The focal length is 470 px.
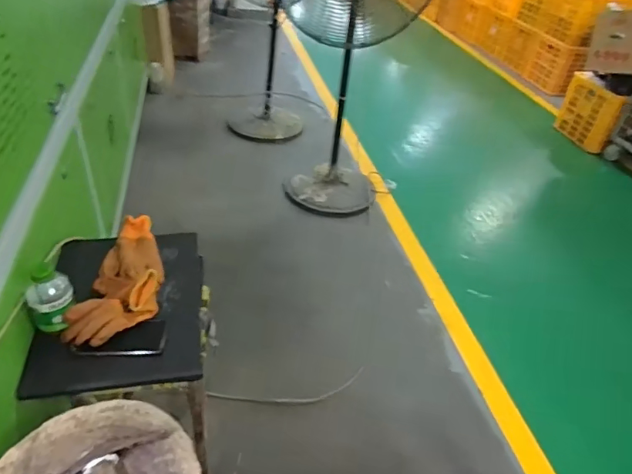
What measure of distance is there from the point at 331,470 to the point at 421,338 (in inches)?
22.04

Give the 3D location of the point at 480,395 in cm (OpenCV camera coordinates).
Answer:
(50.4, 48.8, 143.9)

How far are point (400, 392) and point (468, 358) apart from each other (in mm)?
301

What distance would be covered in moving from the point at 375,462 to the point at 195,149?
6.864 feet

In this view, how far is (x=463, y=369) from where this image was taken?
1507 mm

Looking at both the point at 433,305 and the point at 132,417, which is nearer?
the point at 132,417

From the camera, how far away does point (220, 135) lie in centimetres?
281.7

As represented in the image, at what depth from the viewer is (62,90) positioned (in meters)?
1.03

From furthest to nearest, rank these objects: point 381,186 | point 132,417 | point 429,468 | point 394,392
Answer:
point 381,186
point 394,392
point 429,468
point 132,417

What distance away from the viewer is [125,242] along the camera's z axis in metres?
1.01

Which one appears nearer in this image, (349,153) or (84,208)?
(84,208)

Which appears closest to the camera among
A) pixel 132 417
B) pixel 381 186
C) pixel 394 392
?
pixel 132 417

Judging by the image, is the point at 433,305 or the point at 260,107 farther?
the point at 260,107

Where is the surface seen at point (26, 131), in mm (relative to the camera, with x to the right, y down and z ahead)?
(-499, -181, 810)

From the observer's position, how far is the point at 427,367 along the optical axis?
1.50 m

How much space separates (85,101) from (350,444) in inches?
54.99

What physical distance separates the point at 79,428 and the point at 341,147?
2.05 meters

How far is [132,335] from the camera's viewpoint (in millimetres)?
879

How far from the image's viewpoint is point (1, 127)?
71.1cm

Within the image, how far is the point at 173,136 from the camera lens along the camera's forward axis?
2734 millimetres

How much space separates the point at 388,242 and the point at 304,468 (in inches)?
41.18

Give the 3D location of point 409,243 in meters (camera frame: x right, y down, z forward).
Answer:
(0.413, 0.029, 2.073)

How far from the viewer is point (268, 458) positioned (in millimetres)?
1278
